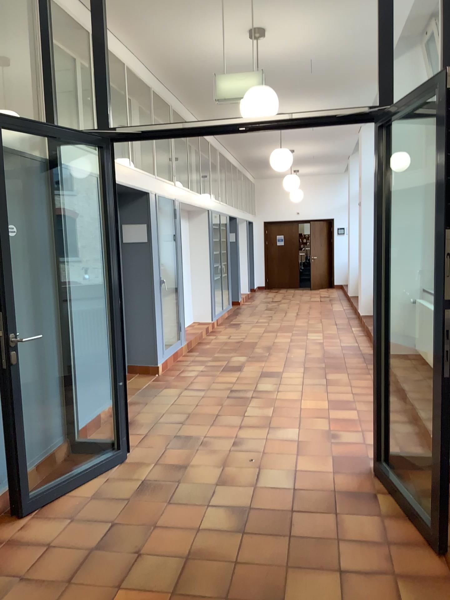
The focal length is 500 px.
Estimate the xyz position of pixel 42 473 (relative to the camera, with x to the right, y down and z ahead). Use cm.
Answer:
(-121, 120, 331)

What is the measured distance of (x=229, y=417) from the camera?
436cm

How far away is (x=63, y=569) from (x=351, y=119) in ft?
9.81

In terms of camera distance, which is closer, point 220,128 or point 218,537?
point 218,537

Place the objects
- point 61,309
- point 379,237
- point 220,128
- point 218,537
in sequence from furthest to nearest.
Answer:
point 61,309 → point 220,128 → point 379,237 → point 218,537

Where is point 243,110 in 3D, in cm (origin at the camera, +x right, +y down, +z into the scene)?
(13, -122, 331)

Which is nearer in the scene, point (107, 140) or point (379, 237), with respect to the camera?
point (379, 237)

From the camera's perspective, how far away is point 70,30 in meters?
4.25

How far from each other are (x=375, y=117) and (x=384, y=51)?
416 mm

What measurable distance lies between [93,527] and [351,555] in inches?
54.0

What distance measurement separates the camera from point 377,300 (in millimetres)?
3201

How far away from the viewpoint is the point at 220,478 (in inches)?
128

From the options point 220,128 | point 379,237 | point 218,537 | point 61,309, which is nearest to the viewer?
point 218,537

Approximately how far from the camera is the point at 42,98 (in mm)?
3516

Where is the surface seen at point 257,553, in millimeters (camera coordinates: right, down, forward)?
(168, 1288, 2475)

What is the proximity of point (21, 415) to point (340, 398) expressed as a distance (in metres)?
2.97

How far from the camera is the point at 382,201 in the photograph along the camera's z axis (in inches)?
122

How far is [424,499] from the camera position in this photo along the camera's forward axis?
2.79m

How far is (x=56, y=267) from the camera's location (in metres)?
3.63

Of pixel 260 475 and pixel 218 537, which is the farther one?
pixel 260 475

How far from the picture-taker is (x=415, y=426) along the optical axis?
4.01 meters

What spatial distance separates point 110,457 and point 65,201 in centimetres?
189

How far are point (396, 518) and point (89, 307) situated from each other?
108 inches
